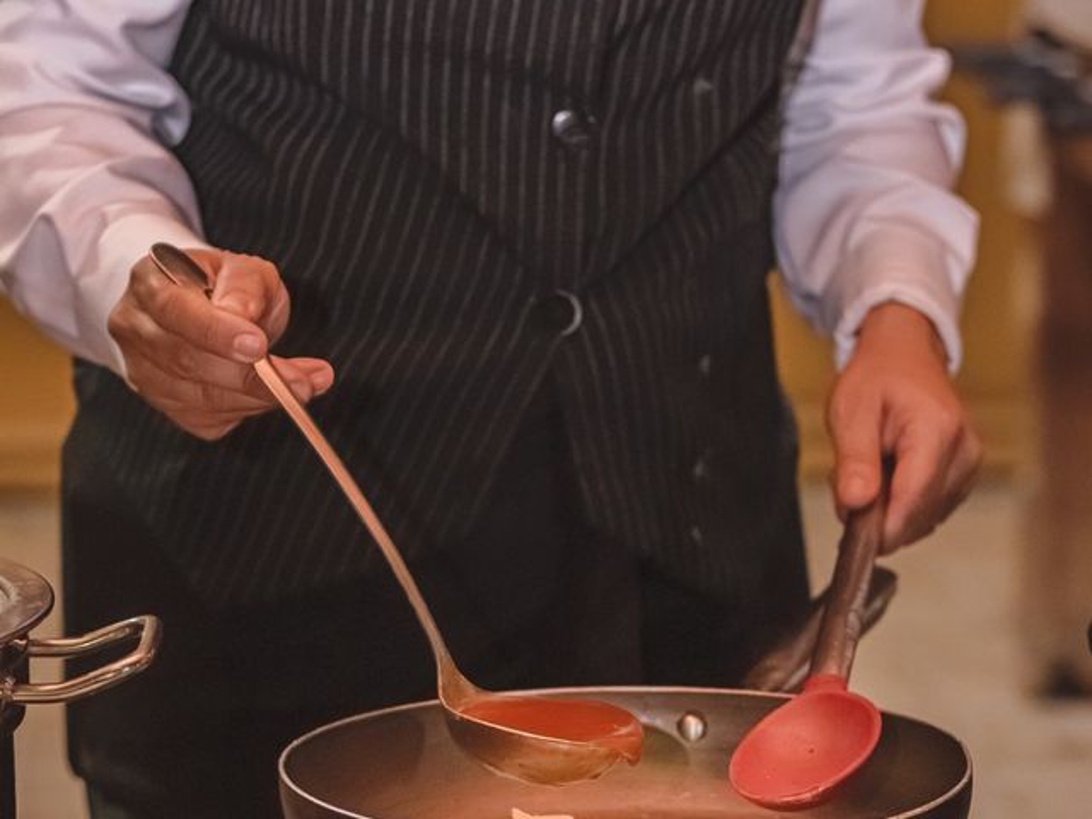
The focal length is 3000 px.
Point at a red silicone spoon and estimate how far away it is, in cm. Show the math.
Pixel: (824, 702)
Edges: (784, 807), (886, 490)
Apparent size = sqrt((886 - 784)^2 + (807 - 490)^2) = 333 px
True size ≈ 16.6 cm
Depth = focal length * true size / apparent size = 3000 * 16.6 / 333 = 149.5 cm
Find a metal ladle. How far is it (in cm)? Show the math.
Pixel: (451, 683)
Edges: (154, 248), (579, 780)
Apparent size = sqrt((579 - 154)^2 + (780 - 248)^2) = 681 px
True size ≈ 33.2 cm
Depth = focal length * true size / apparent size = 3000 * 33.2 / 681 = 146.3 cm
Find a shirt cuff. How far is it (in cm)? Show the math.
Pixel: (116, 275)
Edges: (87, 348), (156, 212)
Apparent size = sqrt((156 - 87)^2 + (348 - 212)^2) = 153 px
True size ≈ 8.4 cm
Depth = focal length * true size / apparent size = 3000 * 8.4 / 153 = 164.7 cm
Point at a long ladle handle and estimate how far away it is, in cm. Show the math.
Pixel: (316, 441)
Edges: (166, 243), (449, 662)
Apparent size = sqrt((449 - 166)^2 + (662 - 243)^2) = 506 px
True size ≈ 25.3 cm
Depth = focal length * true size / apparent size = 3000 * 25.3 / 506 = 150.0 cm
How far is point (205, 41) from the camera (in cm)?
176.7
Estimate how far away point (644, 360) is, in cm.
179.1
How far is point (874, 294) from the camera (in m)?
1.84
